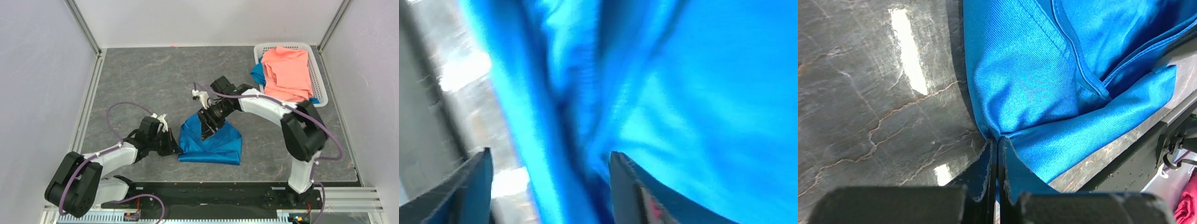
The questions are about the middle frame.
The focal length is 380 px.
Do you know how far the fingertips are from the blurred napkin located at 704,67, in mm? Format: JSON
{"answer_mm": 87}

